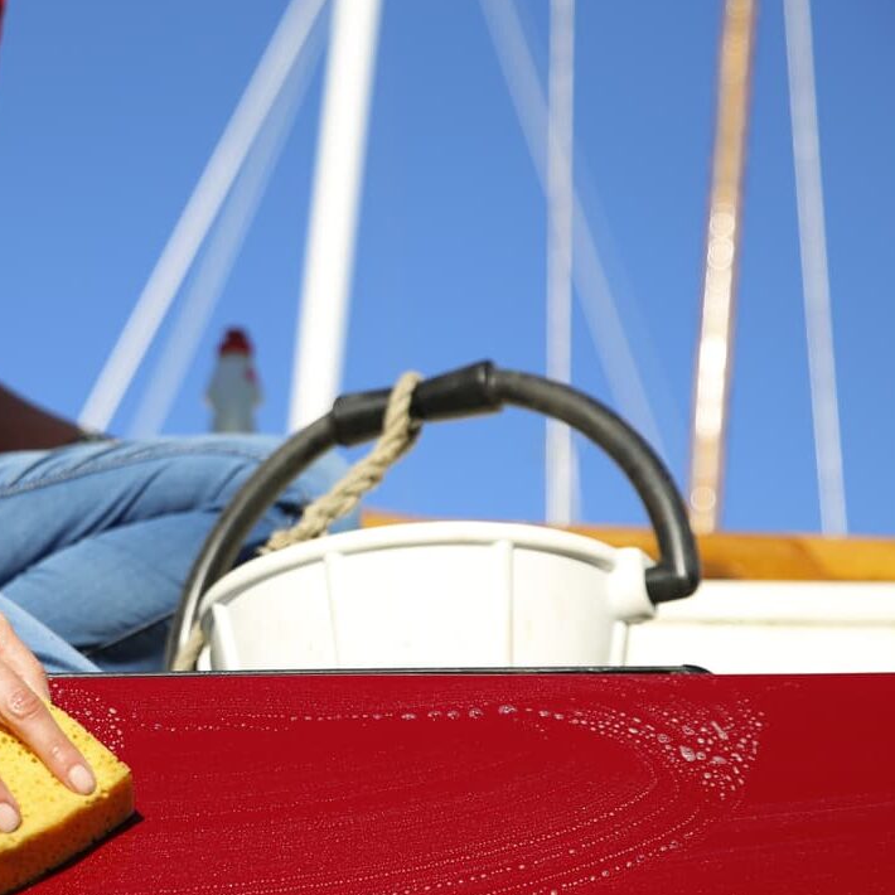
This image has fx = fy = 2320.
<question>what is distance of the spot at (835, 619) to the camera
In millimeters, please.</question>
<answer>1951 millimeters.</answer>
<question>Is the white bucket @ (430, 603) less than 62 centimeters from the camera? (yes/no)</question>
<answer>No.</answer>
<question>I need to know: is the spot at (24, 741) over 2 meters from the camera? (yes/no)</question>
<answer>No.</answer>
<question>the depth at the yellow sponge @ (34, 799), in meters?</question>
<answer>1.090 meters.</answer>
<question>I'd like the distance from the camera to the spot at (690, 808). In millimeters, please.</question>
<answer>1116 millimeters.</answer>
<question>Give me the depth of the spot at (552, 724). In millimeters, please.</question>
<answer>1180 millimeters.</answer>
